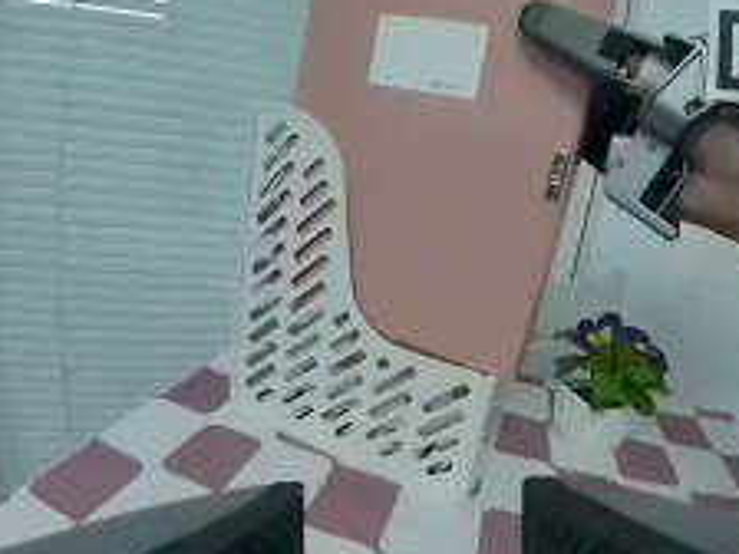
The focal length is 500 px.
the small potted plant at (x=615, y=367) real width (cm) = 10.7
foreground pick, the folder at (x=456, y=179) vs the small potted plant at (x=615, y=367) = folder
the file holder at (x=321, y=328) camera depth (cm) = 42.9
